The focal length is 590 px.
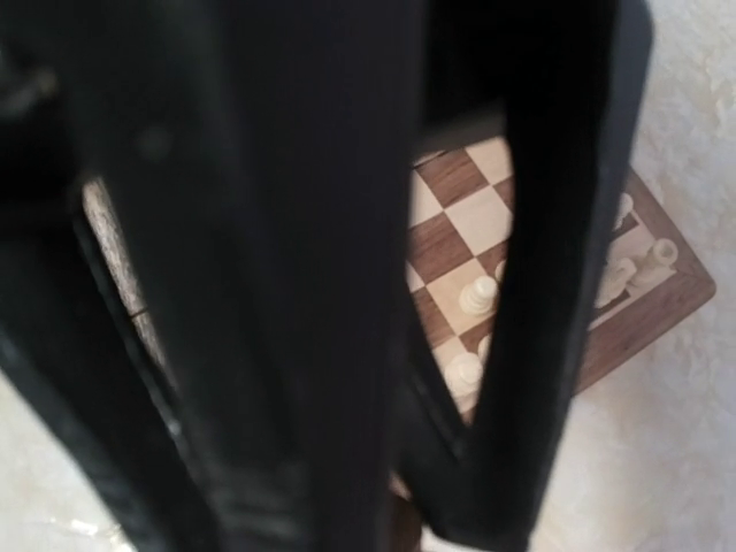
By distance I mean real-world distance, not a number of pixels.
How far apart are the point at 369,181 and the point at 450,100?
46 mm

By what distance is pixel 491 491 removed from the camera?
2.83 inches

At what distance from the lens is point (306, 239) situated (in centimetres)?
3.0

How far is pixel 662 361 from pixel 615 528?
9.6 centimetres

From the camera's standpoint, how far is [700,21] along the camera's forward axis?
15.31 inches

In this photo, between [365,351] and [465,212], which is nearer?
[365,351]

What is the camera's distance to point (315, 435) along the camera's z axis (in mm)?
34

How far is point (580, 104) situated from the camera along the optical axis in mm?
61

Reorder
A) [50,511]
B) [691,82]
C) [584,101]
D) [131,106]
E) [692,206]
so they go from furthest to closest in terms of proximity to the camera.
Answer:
1. [691,82]
2. [692,206]
3. [50,511]
4. [584,101]
5. [131,106]

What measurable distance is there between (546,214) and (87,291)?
50 millimetres

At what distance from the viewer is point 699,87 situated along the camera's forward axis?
0.37m

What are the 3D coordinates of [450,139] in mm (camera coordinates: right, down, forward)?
(12, -18, 78)

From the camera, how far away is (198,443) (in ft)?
0.12

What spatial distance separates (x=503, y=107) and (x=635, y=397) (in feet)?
0.92

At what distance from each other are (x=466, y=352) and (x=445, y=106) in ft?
0.72

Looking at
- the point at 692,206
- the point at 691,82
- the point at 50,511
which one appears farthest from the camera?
the point at 691,82

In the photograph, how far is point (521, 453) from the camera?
0.07m

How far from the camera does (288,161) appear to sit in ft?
0.09

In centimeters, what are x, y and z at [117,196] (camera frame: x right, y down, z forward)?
(-1.3, -0.4, 2.9)

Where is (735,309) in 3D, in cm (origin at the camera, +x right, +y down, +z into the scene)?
(22.4, 2.0, 31.6)

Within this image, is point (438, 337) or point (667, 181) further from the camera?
point (667, 181)

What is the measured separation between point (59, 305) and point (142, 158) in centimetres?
3.6

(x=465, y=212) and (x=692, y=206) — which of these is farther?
(x=692, y=206)
